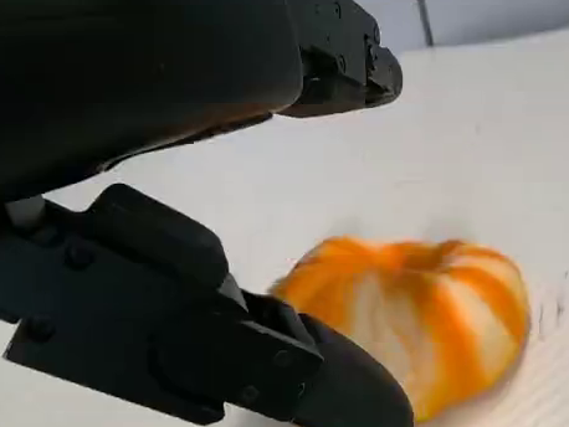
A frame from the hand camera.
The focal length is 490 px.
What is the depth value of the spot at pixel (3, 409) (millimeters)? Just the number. 298
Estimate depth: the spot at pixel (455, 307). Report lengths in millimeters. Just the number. 174
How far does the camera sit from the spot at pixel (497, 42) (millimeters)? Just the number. 457
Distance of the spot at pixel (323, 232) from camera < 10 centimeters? no
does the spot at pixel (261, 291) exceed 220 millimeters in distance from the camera yes
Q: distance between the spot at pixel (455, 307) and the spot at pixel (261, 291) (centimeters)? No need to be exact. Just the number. 14
